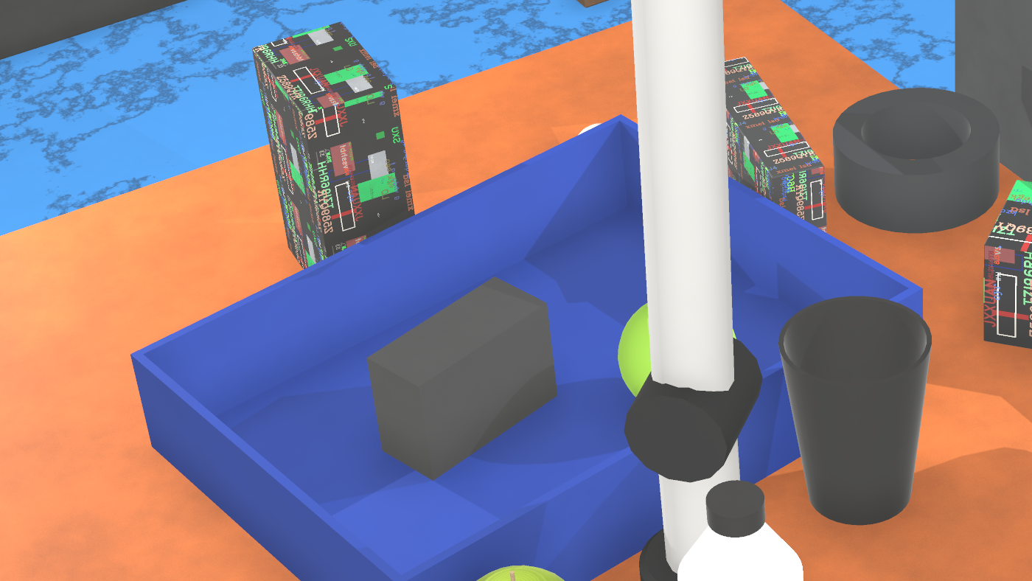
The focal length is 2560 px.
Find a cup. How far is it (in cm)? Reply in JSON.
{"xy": [856, 419], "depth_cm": 147.2}
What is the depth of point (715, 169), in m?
1.300
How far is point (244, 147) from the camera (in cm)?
357.2
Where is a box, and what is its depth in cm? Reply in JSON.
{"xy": [332, 141], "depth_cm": 168.5}
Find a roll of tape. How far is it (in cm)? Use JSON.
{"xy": [916, 185], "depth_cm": 175.3}
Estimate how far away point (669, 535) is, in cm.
144.7
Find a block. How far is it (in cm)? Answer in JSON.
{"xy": [463, 377], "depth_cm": 158.6}
